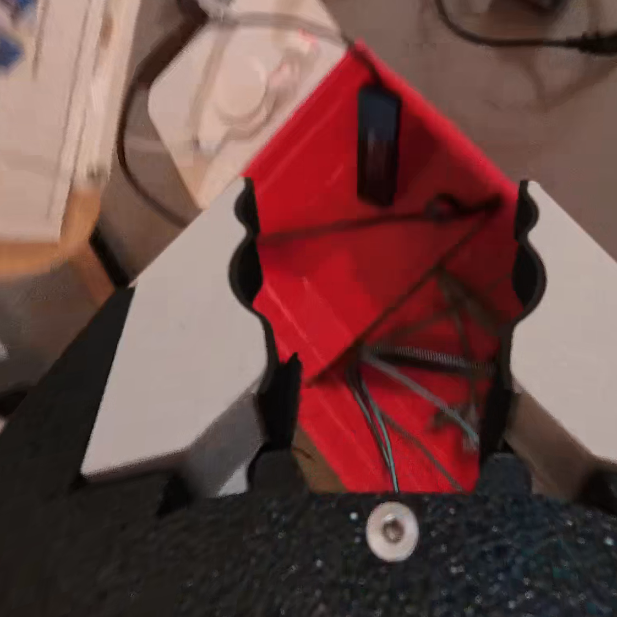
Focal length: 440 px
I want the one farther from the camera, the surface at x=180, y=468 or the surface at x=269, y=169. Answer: surface at x=269, y=169
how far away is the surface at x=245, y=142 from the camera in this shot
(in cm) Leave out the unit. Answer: 43.9
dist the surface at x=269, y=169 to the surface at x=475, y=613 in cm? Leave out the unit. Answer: 32.1
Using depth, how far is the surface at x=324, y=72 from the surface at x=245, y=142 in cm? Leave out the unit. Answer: 10.8
